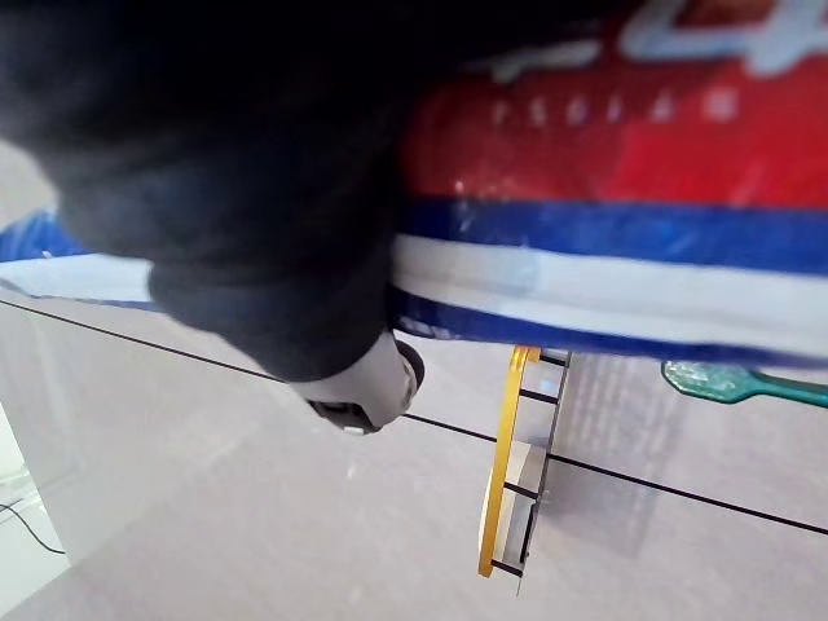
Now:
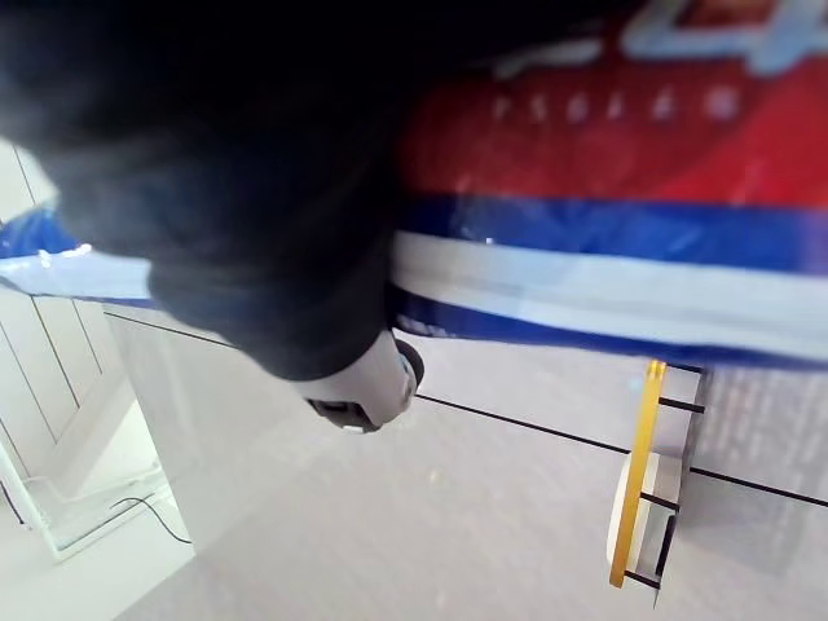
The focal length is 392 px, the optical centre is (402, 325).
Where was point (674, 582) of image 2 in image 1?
[545, 567]
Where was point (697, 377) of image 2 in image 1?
[561, 370]
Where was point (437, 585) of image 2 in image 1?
[329, 584]
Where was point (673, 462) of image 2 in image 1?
[539, 452]
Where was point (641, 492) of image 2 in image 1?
[504, 482]
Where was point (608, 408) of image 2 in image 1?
[489, 400]
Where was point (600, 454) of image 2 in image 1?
[480, 445]
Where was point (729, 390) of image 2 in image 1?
[592, 383]
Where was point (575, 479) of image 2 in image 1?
[458, 470]
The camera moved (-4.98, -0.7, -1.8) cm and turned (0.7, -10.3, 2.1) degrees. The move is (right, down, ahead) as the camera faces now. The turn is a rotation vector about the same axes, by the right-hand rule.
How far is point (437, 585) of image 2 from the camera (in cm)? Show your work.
In image 1: (329, 584)
Lens distortion: small
Corrected for the turn = (329, 584) rotated by (-0.7, 10.3, -2.1) degrees = (409, 588)
Shift in x = 409 − 437 = -28 px
Pixels from centre = 409 − 402 = 7 px
Depth = (focal length × move right − pixels from centre × move ahead) ÷ shift = (392 × (-4.98) − 7 × (-1.8)) ÷ (-28) = (-1952.16 − (-12.6)) ÷ (-28) = -1939.56 ÷ (-28) = 69.3 cm
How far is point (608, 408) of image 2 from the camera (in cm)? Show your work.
In image 1: (489, 400)
Lens distortion: small
Corrected for the turn = (489, 400) rotated by (-0.7, 10.3, -2.1) degrees = (570, 405)
Shift in x = 570 − 608 = -38 px
Pixels from centre = 570 − 402 = 168 px
Depth = (focal length × move right − pixels from centre × move ahead) ÷ shift = (392 × (-4.98) − 168 × (-1.8)) ÷ (-38) = (-1952.16 − (-302.4)) ÷ (-38) = -1649.76 ÷ (-38) = 43.4 cm
